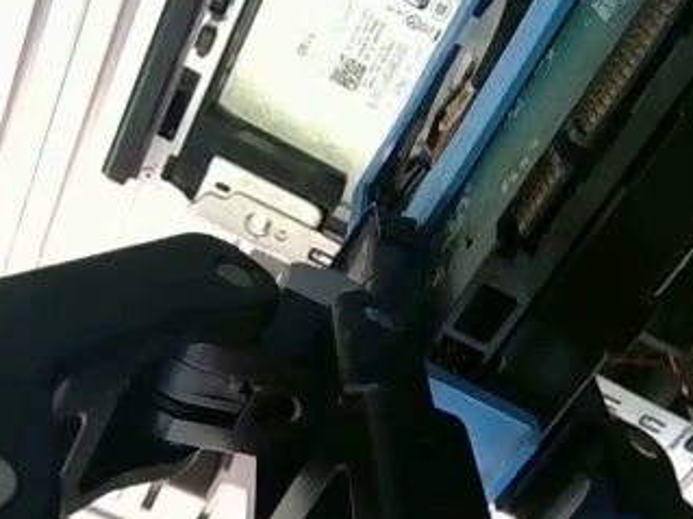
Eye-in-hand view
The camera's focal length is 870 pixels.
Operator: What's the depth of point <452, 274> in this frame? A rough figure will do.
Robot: 13 centimetres
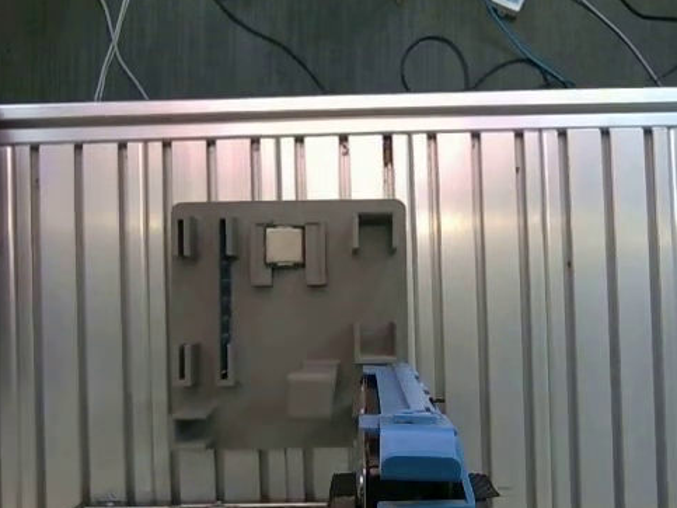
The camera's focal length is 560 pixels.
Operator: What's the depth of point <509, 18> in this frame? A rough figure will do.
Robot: 137 centimetres
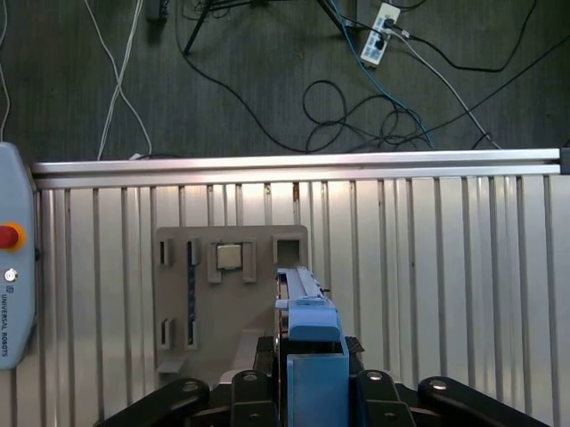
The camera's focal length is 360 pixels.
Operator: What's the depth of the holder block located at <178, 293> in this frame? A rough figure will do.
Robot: 48 centimetres
